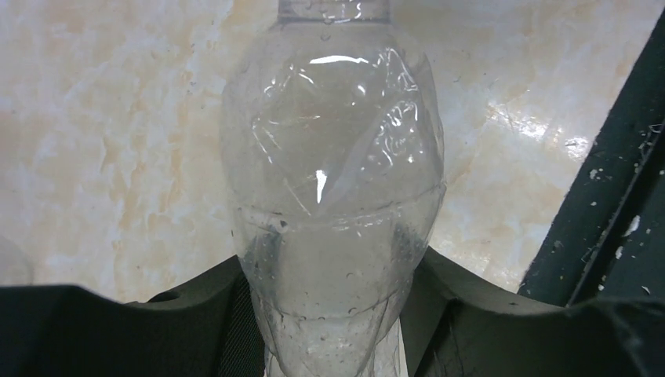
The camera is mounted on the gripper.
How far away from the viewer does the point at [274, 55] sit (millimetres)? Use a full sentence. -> The estimated depth of the point at [274, 55] from the camera is 241 mm.
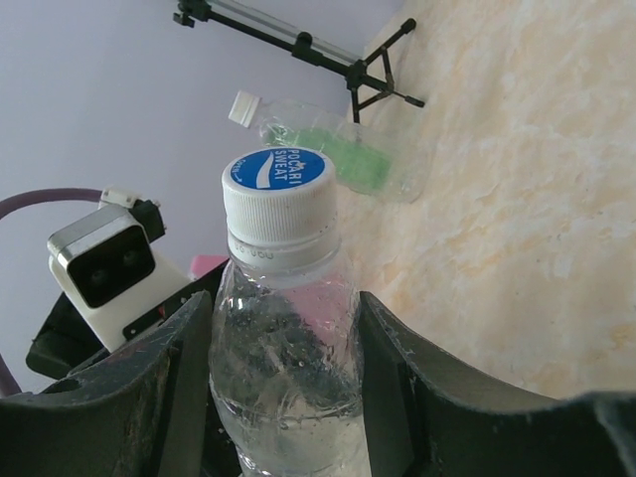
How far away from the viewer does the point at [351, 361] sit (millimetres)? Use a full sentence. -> The estimated depth of the point at [351, 361] from the camera is 124 mm.
